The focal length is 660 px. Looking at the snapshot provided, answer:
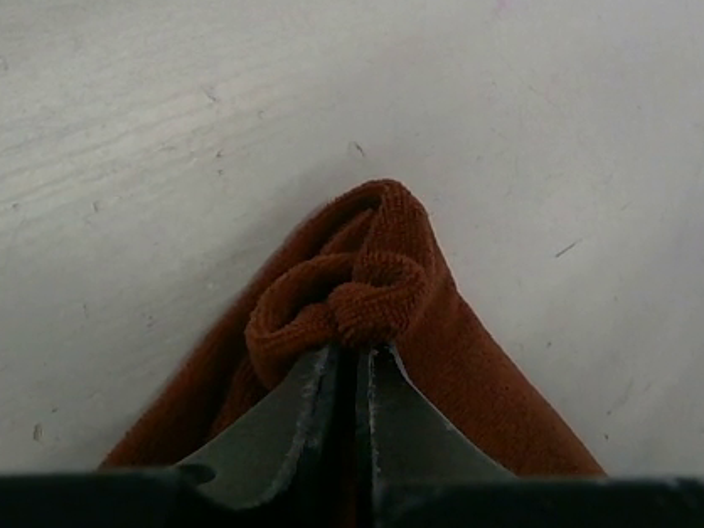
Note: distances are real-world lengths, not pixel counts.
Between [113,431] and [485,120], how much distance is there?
0.441 ft

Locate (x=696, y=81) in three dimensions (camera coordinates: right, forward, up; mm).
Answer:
(138, 250, 73)

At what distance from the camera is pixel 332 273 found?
15.0cm

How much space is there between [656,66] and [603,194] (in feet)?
0.20

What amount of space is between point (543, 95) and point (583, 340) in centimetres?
8.3

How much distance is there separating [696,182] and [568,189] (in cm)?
7.1

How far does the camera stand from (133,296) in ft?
0.50

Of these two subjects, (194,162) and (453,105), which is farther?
(453,105)

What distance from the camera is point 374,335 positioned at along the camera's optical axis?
0.13m

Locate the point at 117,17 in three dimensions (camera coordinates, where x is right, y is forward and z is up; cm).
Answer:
(-5.4, 15.1, 5.7)

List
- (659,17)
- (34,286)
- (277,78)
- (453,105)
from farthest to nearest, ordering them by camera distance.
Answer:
1. (659,17)
2. (453,105)
3. (277,78)
4. (34,286)

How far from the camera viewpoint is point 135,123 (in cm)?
15.3

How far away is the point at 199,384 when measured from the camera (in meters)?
0.15

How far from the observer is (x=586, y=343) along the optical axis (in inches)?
8.61

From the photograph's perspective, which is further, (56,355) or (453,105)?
(453,105)

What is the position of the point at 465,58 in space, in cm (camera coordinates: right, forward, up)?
(3.5, 19.7, 6.3)

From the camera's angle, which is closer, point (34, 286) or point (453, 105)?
point (34, 286)

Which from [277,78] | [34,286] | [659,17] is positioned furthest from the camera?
[659,17]

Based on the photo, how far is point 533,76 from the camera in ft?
0.69

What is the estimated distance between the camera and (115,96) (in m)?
0.15

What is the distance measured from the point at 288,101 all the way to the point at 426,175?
0.05 meters

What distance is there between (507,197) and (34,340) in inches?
5.35

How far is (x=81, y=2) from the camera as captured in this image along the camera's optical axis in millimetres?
148
